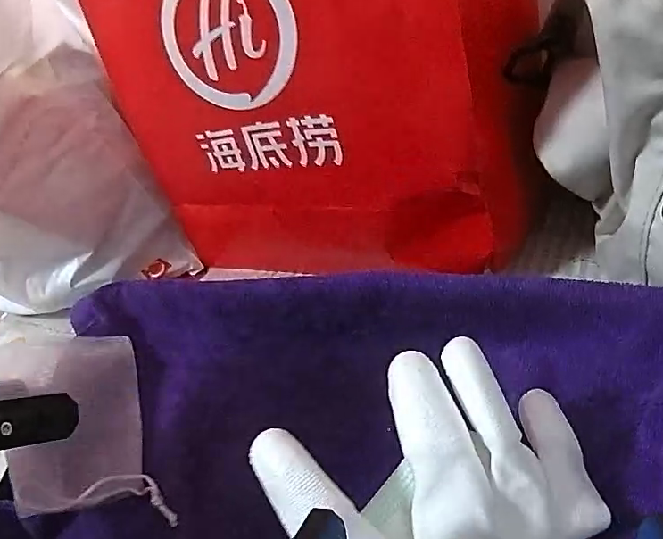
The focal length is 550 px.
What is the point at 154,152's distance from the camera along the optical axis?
34.0cm

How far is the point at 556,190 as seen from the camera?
315 mm

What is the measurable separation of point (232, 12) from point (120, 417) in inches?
8.13

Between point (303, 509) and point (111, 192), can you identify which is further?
point (111, 192)

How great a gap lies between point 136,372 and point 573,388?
0.756ft

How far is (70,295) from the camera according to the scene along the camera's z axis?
38.2cm

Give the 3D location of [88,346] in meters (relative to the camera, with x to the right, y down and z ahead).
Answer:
(-0.144, 0.037, 0.297)

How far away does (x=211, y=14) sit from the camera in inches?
9.74

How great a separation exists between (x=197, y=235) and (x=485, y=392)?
270 mm

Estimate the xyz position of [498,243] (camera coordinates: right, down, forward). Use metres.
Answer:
(0.082, -0.014, 0.266)

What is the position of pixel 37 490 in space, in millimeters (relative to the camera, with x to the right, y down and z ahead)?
(-160, 99, 240)

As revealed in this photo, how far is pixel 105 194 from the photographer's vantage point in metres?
0.368

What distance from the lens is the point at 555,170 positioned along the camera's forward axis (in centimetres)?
23.9

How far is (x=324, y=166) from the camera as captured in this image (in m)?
0.275

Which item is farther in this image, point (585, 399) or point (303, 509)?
point (585, 399)

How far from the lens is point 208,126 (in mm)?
297

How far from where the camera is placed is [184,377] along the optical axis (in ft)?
0.979

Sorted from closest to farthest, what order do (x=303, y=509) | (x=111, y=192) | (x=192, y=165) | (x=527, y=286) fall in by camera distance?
1. (x=303, y=509)
2. (x=527, y=286)
3. (x=192, y=165)
4. (x=111, y=192)

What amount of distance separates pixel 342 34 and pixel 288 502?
0.605ft

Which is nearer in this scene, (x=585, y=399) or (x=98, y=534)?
(x=585, y=399)

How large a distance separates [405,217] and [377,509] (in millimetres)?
157

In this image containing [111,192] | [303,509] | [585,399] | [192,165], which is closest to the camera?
[303,509]

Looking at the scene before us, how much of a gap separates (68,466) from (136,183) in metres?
0.203
